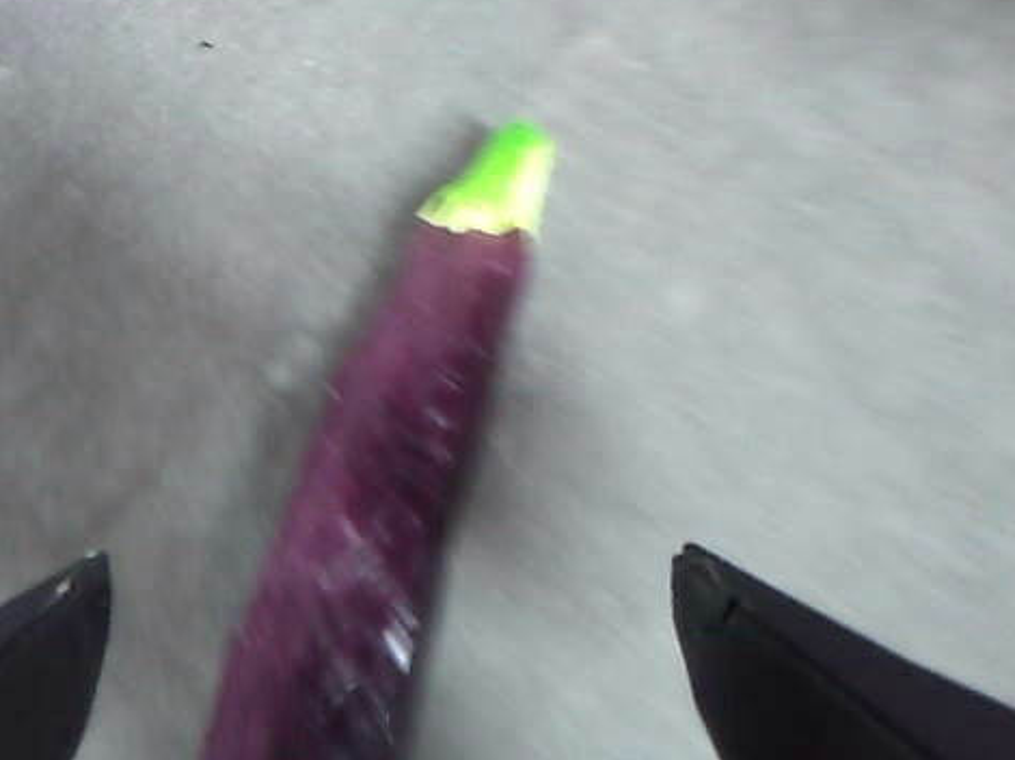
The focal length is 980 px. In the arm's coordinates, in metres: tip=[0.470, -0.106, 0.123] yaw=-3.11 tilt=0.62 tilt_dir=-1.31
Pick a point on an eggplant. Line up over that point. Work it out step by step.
Eggplant: at (379, 536)
Going straight down, the gripper lands at: (467, 600)
Gap right in the image ~ -0.016 m
Gap up in the image ~ 0.012 m
Image right, in the arm's axes = (cos(yaw), sin(yaw)) = (cos(-3.11), sin(-3.11)) = (-1.000, -0.032)
Image up, in the arm's axes = (-sin(yaw), cos(yaw)) = (0.032, -1.000)
Move = gap right * image right + gap up * image up = -0.016 * (-1.000, -0.032) + 0.012 * (0.032, -1.000) = (0.016, -0.011) m
Goal = tip + move = (0.470, -0.106) + (0.016, -0.011) = (0.486, -0.117) m
Distance to move = sqrt(0.016**2 + (-0.011)**2) = 0.019 m
Lined up before the move (within 0.02 m)? 0.019 < 0.02, so yes
